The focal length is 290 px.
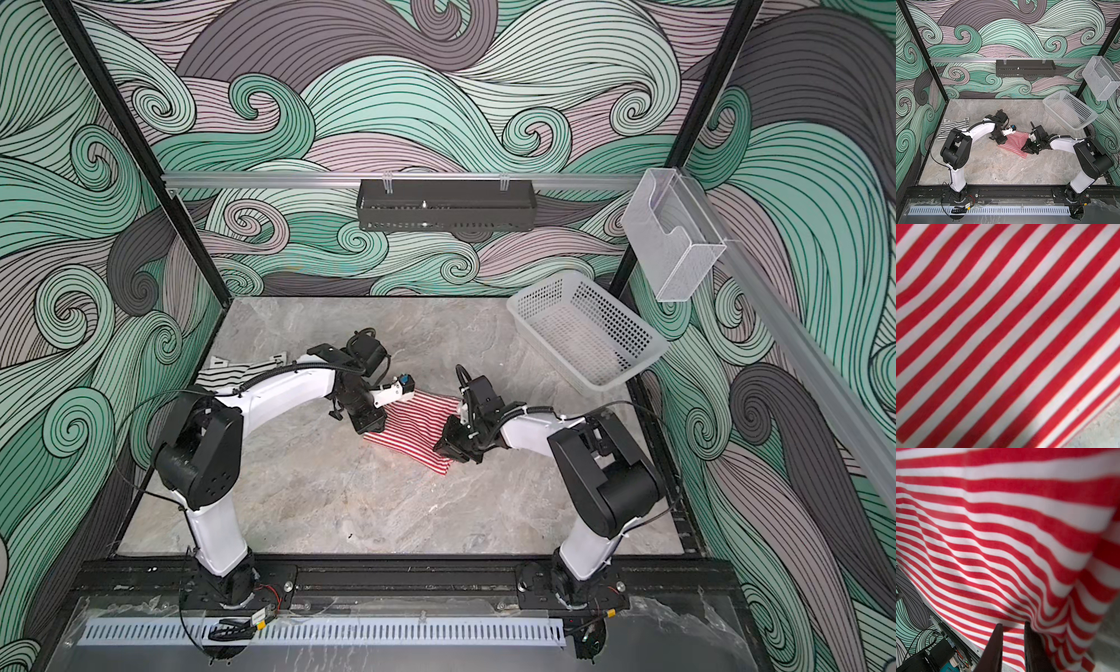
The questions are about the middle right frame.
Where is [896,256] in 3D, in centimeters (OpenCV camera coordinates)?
(-4.3, -3.0, 11.4)

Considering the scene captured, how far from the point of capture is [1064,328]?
0.392ft

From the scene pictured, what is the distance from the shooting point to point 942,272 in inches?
4.56

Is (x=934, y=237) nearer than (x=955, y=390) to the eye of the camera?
Yes

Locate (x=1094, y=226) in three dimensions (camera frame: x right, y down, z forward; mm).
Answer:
(35, -41, 108)

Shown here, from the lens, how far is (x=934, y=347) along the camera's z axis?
12.6 centimetres

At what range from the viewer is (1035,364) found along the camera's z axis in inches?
4.92

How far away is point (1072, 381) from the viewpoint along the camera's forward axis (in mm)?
128

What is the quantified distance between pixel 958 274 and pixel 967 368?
0.038 m

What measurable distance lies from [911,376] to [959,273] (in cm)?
4.8

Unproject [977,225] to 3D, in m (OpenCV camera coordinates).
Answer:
(-0.012, -0.041, 0.109)

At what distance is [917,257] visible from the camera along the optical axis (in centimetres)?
11.4

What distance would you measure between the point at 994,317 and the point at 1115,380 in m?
0.062

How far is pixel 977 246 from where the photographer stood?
0.366 feet

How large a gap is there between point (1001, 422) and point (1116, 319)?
66mm

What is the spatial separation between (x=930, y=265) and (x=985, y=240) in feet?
0.078

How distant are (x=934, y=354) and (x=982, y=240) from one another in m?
0.049

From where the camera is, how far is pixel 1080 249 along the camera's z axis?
110 mm

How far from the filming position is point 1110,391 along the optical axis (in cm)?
13.3

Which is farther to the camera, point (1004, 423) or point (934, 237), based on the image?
point (1004, 423)
